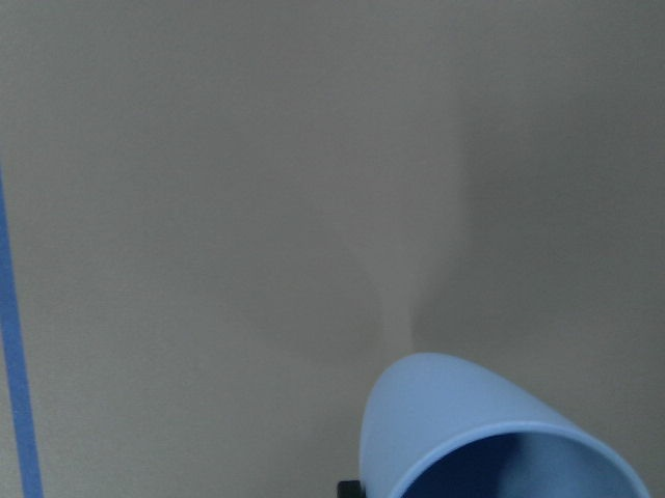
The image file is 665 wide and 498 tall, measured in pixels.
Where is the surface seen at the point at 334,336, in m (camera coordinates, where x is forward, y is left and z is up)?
(0.267, -0.001, -0.047)

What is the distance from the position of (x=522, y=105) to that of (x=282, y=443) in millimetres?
229

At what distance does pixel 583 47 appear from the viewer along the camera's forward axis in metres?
0.26

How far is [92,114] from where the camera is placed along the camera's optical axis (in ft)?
0.81

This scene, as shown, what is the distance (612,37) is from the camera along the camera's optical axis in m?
0.27

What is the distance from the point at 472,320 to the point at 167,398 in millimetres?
173

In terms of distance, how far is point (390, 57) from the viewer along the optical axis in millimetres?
256

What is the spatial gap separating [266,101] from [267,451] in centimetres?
19.1

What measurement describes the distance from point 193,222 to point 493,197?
0.16m

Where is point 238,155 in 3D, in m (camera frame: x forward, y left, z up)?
(0.254, 0.050, 0.051)

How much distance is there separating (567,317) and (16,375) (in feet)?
0.99

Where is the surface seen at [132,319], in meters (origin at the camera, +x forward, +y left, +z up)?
(0.257, 0.107, -0.036)

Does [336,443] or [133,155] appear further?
[336,443]

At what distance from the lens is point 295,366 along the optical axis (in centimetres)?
26.6

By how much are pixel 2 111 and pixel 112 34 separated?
0.07 m

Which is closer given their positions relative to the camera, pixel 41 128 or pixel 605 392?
pixel 41 128

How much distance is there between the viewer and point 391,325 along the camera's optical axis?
0.27 meters

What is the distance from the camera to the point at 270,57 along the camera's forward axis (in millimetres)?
251

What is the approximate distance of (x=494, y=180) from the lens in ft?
0.87

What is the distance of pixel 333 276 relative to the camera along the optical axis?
0.26 metres

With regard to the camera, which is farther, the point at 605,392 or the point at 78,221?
the point at 605,392
